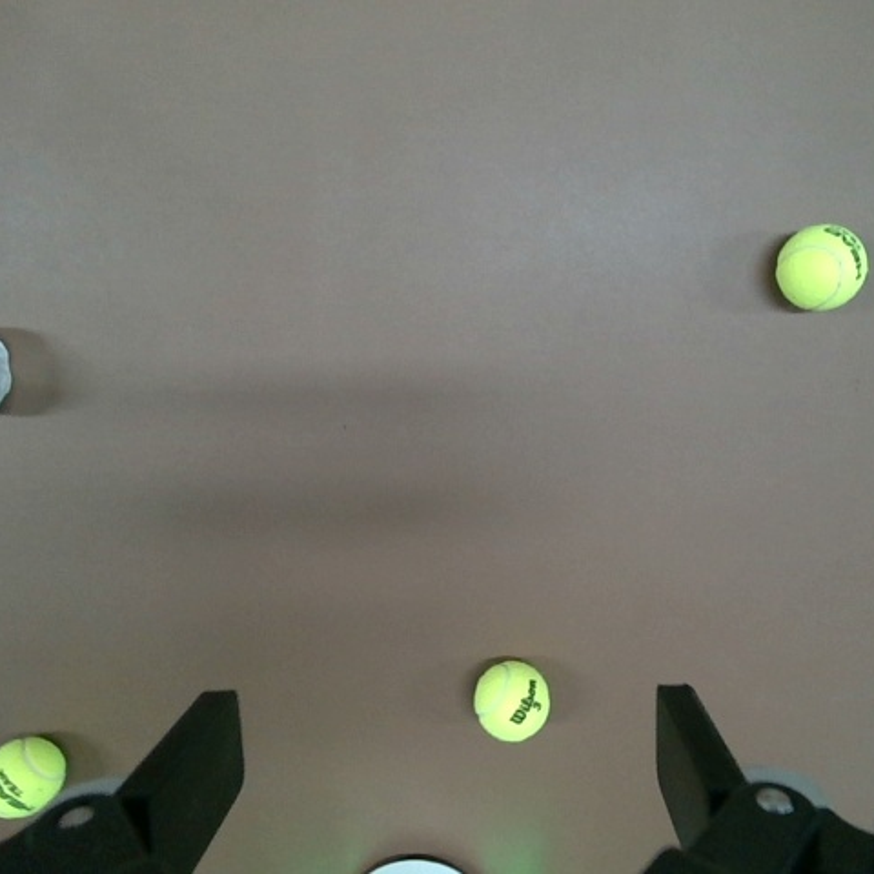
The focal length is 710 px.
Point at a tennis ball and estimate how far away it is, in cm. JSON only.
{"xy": [822, 272], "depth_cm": 54.0}
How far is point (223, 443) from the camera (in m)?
0.620
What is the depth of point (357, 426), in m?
0.617
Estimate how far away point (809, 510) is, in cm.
63.5
